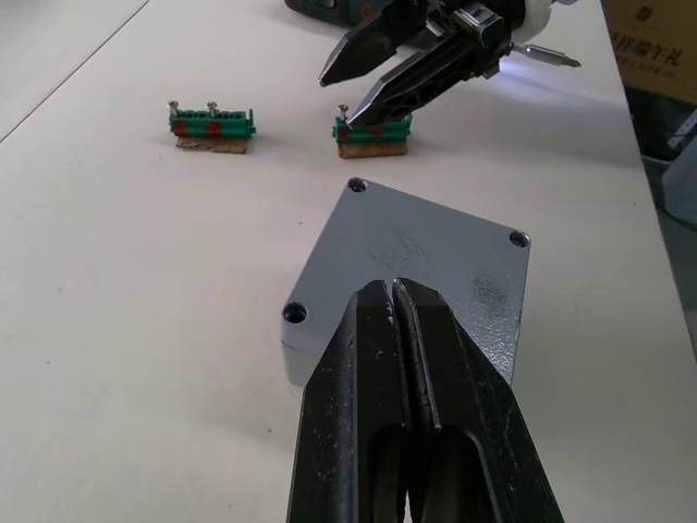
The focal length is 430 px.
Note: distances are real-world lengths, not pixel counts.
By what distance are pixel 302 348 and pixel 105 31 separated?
0.312m

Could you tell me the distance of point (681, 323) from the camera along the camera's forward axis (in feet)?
0.728

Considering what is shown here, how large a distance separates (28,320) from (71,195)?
75 mm

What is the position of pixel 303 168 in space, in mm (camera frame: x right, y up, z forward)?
(-28, 55, 256)

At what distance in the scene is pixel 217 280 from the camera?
0.208m

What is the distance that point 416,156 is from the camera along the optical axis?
26.9 cm

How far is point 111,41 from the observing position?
30.9 cm

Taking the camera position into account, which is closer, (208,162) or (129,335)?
(129,335)

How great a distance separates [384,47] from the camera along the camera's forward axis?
0.884 ft

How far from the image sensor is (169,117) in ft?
0.806

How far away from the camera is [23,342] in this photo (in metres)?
0.181

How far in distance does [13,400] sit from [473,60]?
26.1cm

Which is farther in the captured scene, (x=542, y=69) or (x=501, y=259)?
(x=542, y=69)

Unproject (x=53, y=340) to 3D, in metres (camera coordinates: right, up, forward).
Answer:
(-0.128, -0.035, 0.183)

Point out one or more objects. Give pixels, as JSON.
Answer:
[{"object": "closed grey plastic box", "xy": [419, 274]}]

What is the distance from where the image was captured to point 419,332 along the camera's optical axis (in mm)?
71

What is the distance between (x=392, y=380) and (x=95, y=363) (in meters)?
0.165

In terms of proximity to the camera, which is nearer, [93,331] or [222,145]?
[93,331]
